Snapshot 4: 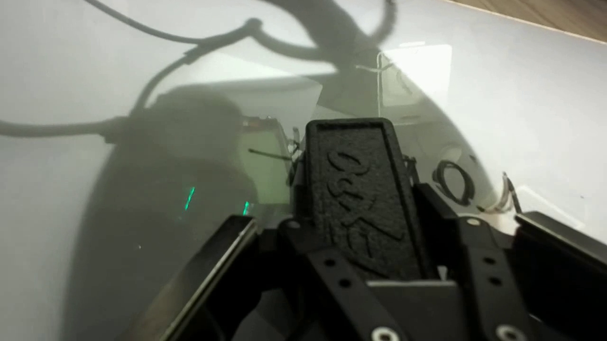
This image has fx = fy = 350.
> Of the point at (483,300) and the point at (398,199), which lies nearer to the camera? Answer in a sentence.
Between the point at (398,199) and the point at (483,300), the nearer to the camera turns out to be the point at (483,300).
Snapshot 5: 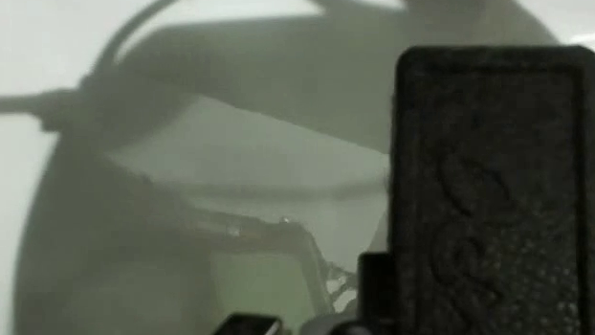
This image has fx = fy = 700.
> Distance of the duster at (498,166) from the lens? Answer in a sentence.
The depth of the duster at (498,166) is 15.7 centimeters.
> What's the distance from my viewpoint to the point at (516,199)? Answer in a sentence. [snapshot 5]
From the lens, the point at (516,199) is about 15.4 centimeters away.
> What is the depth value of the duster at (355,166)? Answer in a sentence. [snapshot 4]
The camera is separated from the duster at (355,166) by 17.1 centimeters.
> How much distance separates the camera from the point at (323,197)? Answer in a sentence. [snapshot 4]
From where the picture was taken, the point at (323,197) is about 15.7 centimeters away.
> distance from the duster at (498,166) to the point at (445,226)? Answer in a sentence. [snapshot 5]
As the crow flies, the duster at (498,166) to the point at (445,226) is 1.9 centimeters.
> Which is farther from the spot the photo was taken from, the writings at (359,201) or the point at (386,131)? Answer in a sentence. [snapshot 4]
As for the writings at (359,201) and the point at (386,131), the farther away is the point at (386,131).
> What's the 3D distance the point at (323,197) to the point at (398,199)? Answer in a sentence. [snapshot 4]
The real-world distance between the point at (323,197) and the point at (398,199) is approximately 3.4 centimeters.
